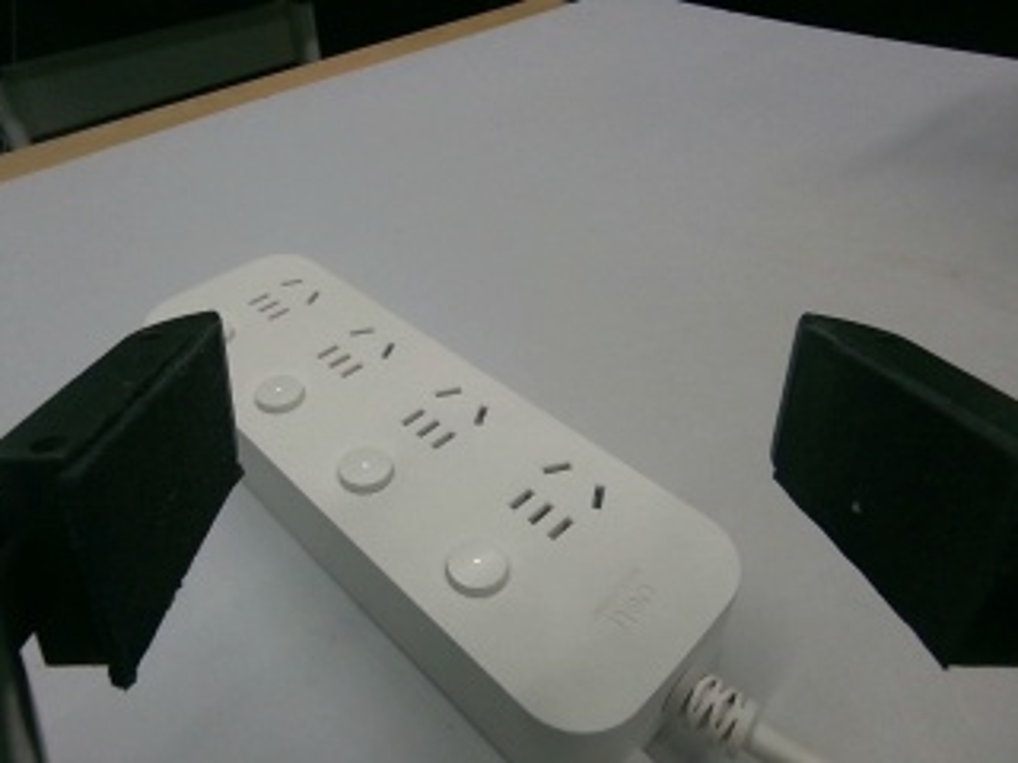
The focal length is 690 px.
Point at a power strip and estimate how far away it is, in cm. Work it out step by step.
Pixel: (450, 478)
Edges: (342, 584), (524, 402)
Span in the image = sqrt((524 - 342)^2 + (584 - 402)^2) = 257 px
True span ≈ 7.1 cm
Depth = focal length * true span / span in the image = 690 * 7.1 / 257 = 19.1 cm
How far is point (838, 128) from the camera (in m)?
0.425
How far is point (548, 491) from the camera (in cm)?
17.6
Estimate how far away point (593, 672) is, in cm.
14.0
